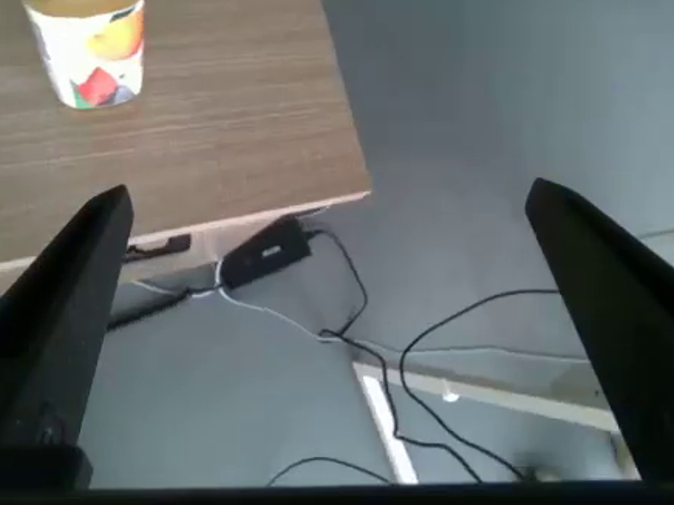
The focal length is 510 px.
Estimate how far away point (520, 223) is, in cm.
138.8
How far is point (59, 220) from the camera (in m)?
0.345
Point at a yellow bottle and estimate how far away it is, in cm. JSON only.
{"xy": [84, 27], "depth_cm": 24.0}
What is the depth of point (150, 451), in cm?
98.5
